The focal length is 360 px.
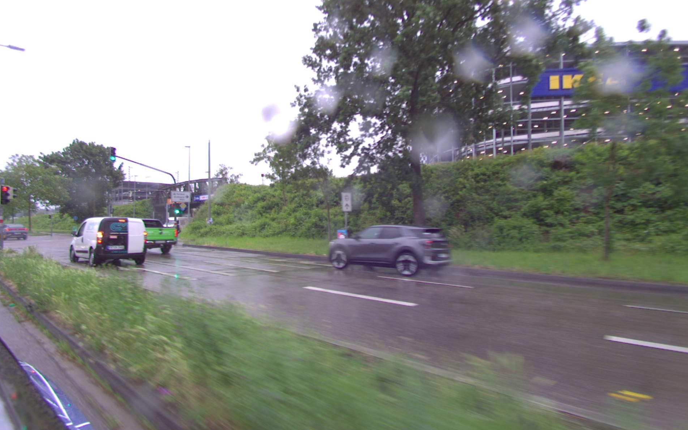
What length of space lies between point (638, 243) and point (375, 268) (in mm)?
11688

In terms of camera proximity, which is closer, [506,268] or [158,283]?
[506,268]

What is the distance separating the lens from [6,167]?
56440 mm

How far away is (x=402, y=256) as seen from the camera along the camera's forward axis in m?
11.1

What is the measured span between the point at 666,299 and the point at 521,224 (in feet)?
32.2

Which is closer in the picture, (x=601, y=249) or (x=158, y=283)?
(x=601, y=249)

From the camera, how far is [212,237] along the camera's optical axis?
32259 mm

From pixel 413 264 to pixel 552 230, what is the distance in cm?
1115

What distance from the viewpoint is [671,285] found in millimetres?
8962

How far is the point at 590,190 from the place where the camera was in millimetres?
20366

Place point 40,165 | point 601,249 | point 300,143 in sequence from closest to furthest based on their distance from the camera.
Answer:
point 601,249 → point 300,143 → point 40,165

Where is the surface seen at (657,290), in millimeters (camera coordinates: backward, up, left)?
(-8988, -1792, -7717)

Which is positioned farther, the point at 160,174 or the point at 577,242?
the point at 160,174

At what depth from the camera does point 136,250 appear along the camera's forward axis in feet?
42.1

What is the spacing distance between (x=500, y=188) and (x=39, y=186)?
67.1 metres

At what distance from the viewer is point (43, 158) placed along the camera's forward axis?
68.3 meters

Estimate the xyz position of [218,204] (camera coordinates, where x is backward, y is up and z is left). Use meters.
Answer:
(-46.47, 1.36, 16.29)

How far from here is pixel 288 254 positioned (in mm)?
18823

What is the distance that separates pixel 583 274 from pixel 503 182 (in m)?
15.0

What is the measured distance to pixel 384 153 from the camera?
18880mm

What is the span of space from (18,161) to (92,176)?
1119cm

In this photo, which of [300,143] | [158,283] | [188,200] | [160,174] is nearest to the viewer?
[158,283]

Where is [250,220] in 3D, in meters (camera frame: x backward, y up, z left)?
(-36.33, -0.53, 9.48)
